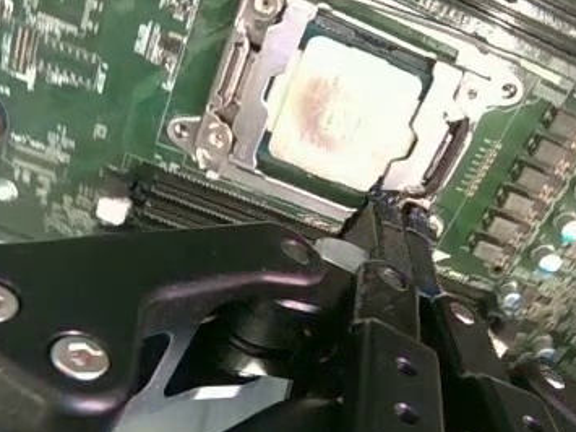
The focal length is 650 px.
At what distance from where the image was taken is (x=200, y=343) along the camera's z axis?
0.11 m

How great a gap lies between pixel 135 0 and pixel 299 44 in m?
0.05

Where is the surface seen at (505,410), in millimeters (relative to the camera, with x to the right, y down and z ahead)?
(31, 28, 88)

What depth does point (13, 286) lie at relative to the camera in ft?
0.25

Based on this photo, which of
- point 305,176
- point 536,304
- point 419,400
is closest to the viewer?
point 419,400

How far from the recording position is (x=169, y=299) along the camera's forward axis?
88 millimetres

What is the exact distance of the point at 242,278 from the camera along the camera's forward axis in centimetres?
9.9

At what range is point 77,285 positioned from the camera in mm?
81

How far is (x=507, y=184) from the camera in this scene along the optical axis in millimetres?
222

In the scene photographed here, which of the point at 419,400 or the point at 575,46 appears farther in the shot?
the point at 575,46

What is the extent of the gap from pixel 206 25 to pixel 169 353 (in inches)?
5.38

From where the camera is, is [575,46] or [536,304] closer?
[575,46]

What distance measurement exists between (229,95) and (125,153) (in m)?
0.04

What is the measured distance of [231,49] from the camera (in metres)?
0.20

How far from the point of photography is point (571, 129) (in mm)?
205

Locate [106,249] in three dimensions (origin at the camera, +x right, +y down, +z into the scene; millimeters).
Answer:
(-25, 5, 90)

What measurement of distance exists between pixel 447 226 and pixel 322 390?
0.479 ft

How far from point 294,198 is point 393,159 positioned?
0.04 m

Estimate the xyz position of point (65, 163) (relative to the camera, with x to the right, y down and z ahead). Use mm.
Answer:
(-77, -18, 233)

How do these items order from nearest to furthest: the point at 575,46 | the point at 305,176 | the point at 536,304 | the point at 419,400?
the point at 419,400
the point at 575,46
the point at 305,176
the point at 536,304

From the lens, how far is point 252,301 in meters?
0.10
